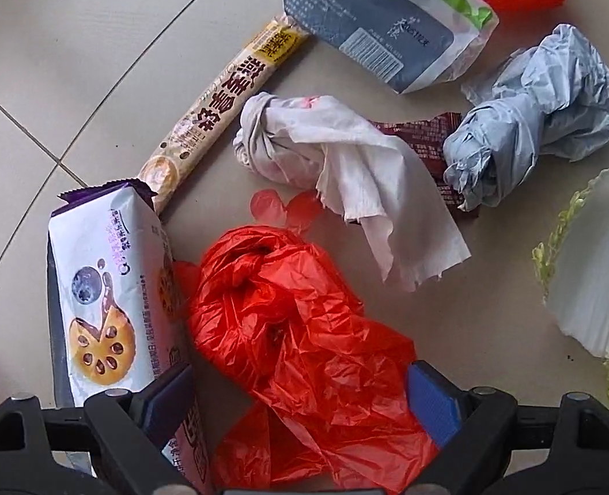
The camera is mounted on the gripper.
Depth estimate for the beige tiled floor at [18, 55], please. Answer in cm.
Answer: 26.3 cm
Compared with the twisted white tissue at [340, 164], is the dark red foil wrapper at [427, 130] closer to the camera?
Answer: nope
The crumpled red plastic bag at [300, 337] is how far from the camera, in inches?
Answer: 6.5 in
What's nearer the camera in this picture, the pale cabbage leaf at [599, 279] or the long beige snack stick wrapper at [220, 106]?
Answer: the pale cabbage leaf
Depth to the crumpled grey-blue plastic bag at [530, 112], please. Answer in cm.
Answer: 17.4 cm
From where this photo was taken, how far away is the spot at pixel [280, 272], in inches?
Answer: 6.5 in
